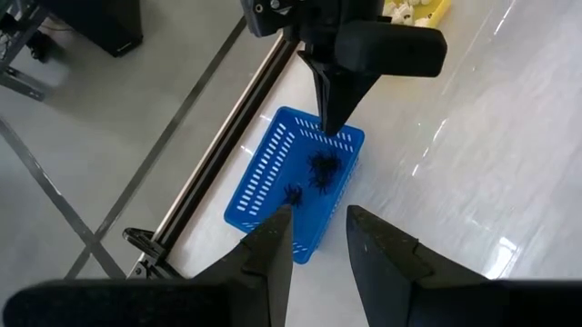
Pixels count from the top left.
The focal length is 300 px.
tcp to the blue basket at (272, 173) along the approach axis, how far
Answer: around 25.9 centimeters
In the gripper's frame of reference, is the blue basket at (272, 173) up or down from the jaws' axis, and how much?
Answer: down 8.3 centimeters
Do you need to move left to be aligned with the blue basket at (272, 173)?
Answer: yep
